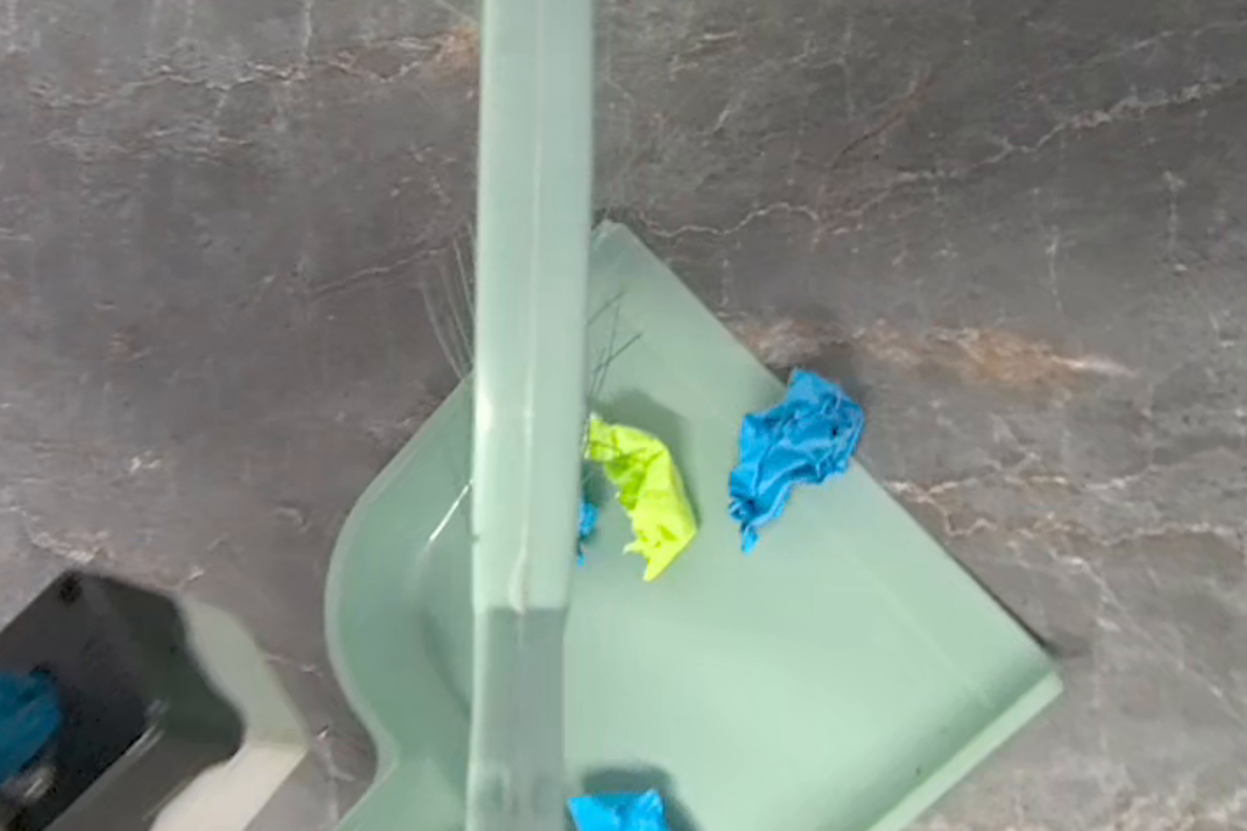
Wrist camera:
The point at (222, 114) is 0.0 centimeters above the floor.
